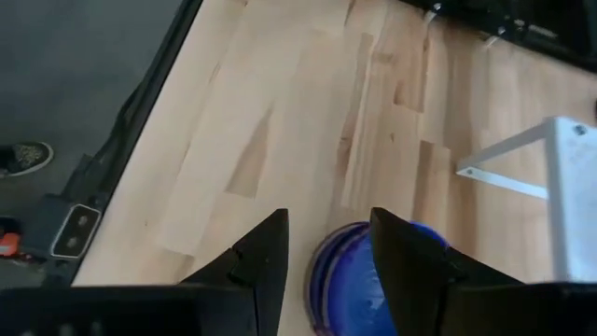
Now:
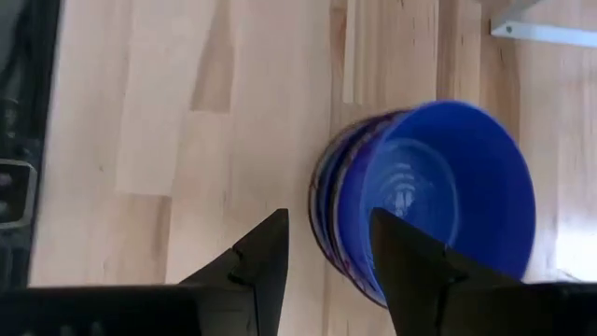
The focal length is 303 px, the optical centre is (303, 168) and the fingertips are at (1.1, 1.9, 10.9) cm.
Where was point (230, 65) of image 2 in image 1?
[262, 163]
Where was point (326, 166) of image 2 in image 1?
[322, 254]
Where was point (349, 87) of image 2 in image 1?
[346, 195]
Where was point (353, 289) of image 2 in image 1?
out of view
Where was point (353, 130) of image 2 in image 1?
[346, 229]
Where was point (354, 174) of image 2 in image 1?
[344, 263]
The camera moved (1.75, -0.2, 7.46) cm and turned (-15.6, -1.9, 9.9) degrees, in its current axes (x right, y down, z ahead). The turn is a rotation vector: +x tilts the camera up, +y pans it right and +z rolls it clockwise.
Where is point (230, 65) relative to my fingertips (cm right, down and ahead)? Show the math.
Same point in image 1: (262, 163)
Lens distortion: small
Corrected for the turn = (262, 163) rotated by (15.6, 1.9, -9.9) degrees = (263, 85)
Shift in x = 263 − 230 = 33 px
Pixels from centre = 263 − 303 = -40 px
Depth = (focal length × move right − pixels from centre × move ahead) ÷ shift = (303 × 1.75 − (-40) × 7.46) ÷ 33 = (530.25 − (-298.4)) ÷ 33 = 828.65 ÷ 33 = 25.1 cm
Right of the camera = (x − centre x) × depth ÷ focal length = (230 − 303) × 25.1 ÷ 303 = -6.0 cm
Down from the camera = (y − centre y) × depth ÷ focal length = (65 − 168) × 25.1 ÷ 303 = -8.5 cm
Offset = (right, down, depth) − fingertips = (-6.0, -8.5, 25.1) − (1.1, 1.9, 10.9) = (-7.1, -10.4, 14.2) cm
Is that point where the fingertips would close? no
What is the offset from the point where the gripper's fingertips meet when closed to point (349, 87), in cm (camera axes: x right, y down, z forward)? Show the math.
Same point in image 1: (346, 195)
Lens distortion: small
Corrected for the turn = (346, 195) rotated by (15.6, 1.9, -9.9) degrees = (354, 103)
Shift in y = 103 − 87 = 16 px
Pixels from centre = 103 − 168 = -65 px
Depth = (focal length × move down − pixels from centre × move ahead) ÷ shift = (303 × (-0.2) − (-65) × 7.46) ÷ 16 = (-60.6 − (-484.9)) ÷ 16 = 424.3 ÷ 16 = 26.5 cm
Right of the camera = (x − centre x) × depth ÷ focal length = (349 − 303) × 26.5 ÷ 303 = 4.0 cm
Down from the camera = (y − centre y) × depth ÷ focal length = (87 − 168) × 26.5 ÷ 303 = -7.1 cm
Offset = (right, down, depth) − fingertips = (4.0, -7.1, 26.5) − (1.1, 1.9, 10.9) = (2.9, -9.0, 15.6) cm
Is that point where the fingertips would close? no
